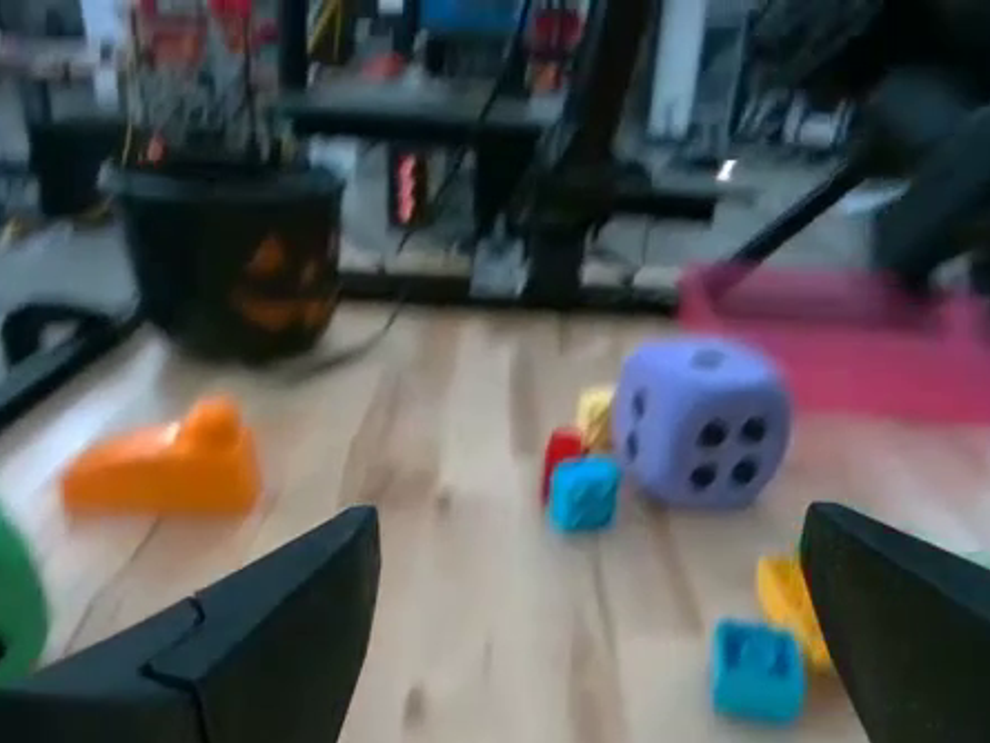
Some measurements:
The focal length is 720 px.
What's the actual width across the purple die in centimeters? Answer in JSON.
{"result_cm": 10.1}
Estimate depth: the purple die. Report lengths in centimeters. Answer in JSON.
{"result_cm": 38.5}
